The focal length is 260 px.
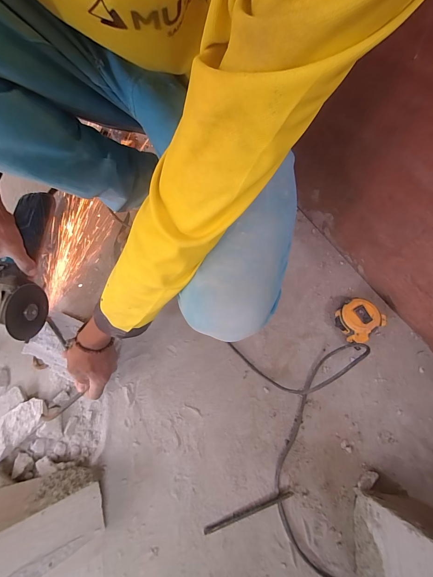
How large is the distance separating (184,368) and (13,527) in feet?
0.97

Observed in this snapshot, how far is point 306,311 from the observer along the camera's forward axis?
1.768 feet

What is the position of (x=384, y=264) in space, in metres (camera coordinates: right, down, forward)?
(0.332, -0.048, 0.504)

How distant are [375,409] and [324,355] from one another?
12.6cm

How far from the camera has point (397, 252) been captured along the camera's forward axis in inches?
18.72

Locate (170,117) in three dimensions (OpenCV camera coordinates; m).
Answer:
(-0.053, -0.195, 0.290)

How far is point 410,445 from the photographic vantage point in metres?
0.46

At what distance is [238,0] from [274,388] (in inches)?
19.48

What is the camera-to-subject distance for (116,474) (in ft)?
1.47

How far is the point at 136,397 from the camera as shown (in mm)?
490

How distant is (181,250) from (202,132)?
9.3cm

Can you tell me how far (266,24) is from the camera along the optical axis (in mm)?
125

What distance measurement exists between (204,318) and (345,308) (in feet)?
1.14

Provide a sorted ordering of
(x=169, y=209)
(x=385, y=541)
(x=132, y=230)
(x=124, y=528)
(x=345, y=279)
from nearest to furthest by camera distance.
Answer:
1. (x=169, y=209)
2. (x=132, y=230)
3. (x=385, y=541)
4. (x=124, y=528)
5. (x=345, y=279)

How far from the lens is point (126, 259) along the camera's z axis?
0.29 m

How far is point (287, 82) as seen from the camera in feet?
0.45

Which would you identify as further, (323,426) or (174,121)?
(323,426)

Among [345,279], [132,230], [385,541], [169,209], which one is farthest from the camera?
[345,279]

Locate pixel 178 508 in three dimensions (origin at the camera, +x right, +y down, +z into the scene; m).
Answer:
(-0.062, 0.361, 0.431)

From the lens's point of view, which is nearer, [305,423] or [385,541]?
[385,541]

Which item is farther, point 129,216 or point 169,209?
point 129,216

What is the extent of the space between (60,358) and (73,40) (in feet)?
1.53

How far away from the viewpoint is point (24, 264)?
466 millimetres
